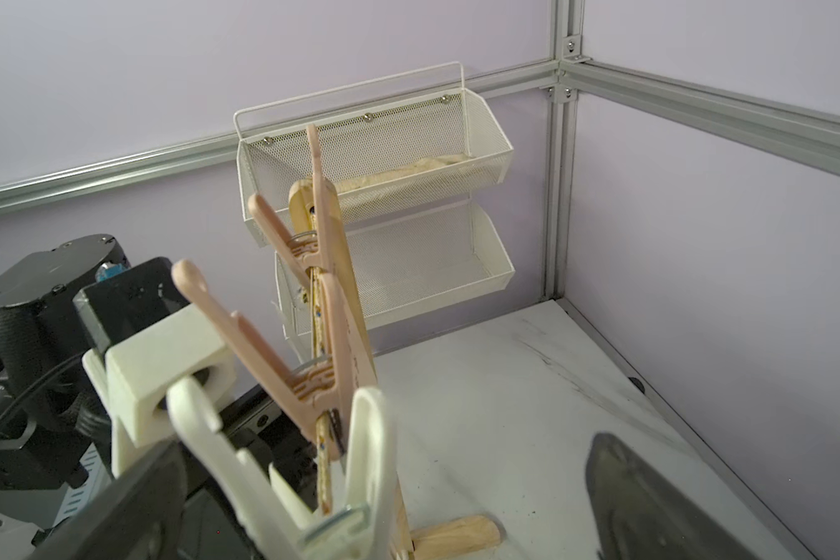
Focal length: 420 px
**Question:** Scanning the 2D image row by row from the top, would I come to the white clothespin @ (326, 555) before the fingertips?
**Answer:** No.

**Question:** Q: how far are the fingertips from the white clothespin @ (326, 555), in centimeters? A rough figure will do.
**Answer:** That's about 2 centimeters.

